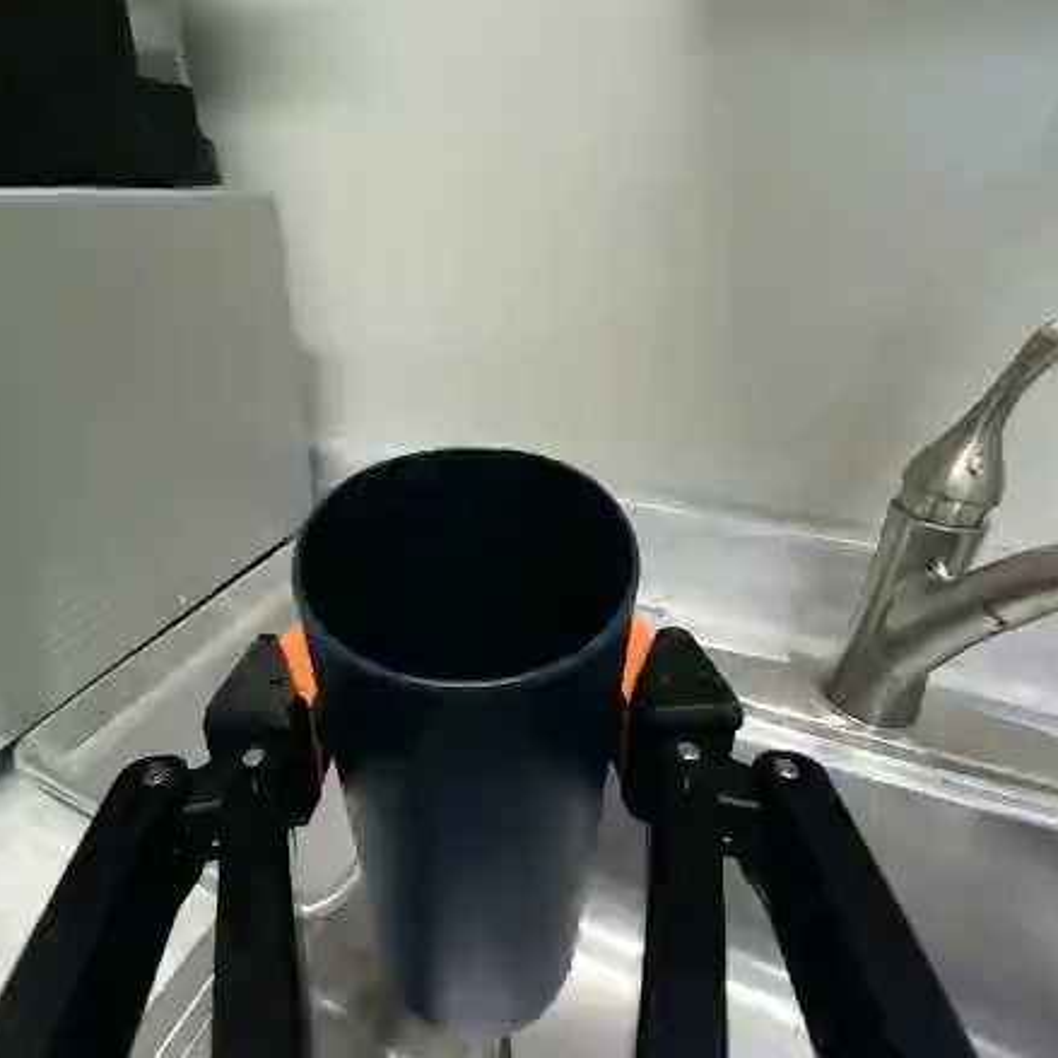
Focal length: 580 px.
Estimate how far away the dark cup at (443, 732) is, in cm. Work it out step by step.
True size ≈ 16.1 cm
Edge pixels: (407, 1005), (482, 448)
Apparent size = sqrt((482 - 407)^2 + (1005 - 448)^2) = 562 px
Distance = focal length * true size / apparent size = 580 * 16.1 / 562 = 16.6 cm
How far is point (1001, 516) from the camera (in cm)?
40.9
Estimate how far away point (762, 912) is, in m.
0.420
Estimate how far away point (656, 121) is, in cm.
39.4
